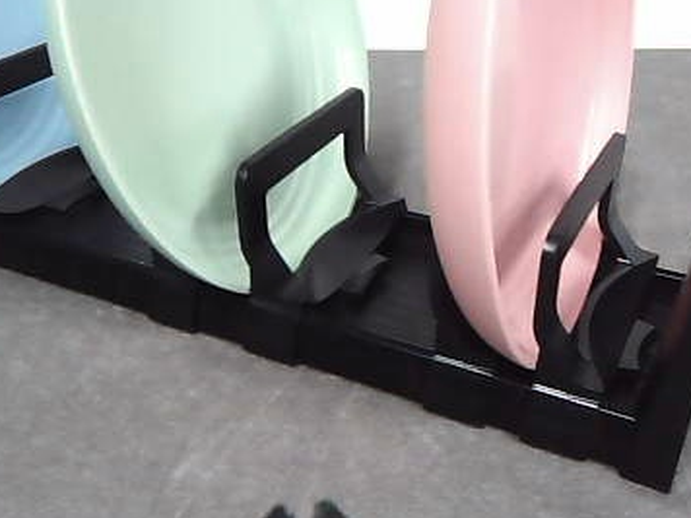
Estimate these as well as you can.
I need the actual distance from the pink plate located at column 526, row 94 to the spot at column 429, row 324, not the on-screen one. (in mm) Approximately 100 mm.
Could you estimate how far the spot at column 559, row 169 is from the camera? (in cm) Close to 39.4 cm.
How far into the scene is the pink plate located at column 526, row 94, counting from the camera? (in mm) Estimated at 356 mm.
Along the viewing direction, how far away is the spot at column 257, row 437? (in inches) Roughly 12.2 in.
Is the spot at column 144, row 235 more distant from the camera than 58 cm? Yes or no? No
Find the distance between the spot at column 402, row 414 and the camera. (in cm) 32.3 cm or so.
